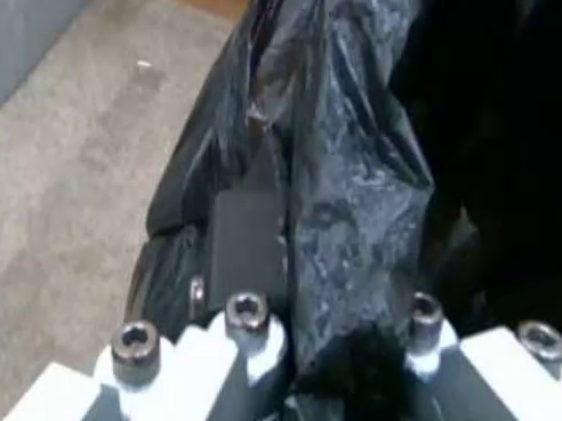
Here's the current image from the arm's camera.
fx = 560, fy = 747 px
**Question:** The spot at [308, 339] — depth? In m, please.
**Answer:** around 0.094 m

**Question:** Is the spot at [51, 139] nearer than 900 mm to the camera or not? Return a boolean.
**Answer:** true

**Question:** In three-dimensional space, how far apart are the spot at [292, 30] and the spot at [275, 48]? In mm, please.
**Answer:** around 6 mm

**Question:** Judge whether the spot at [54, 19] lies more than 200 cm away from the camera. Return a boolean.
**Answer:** false

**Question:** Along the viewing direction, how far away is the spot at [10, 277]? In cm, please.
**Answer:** around 60.1 cm

